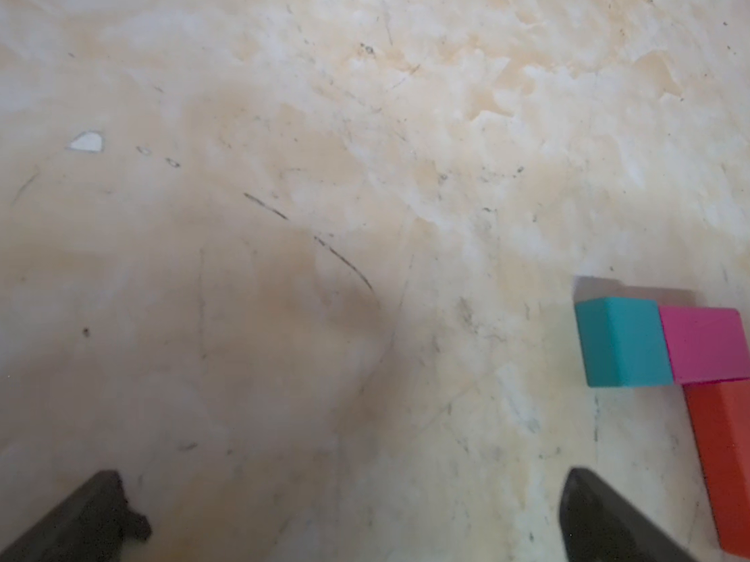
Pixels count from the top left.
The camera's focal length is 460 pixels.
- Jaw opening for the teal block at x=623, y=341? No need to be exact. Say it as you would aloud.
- Three centimetres.
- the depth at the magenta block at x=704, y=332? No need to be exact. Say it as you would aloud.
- Nineteen centimetres.
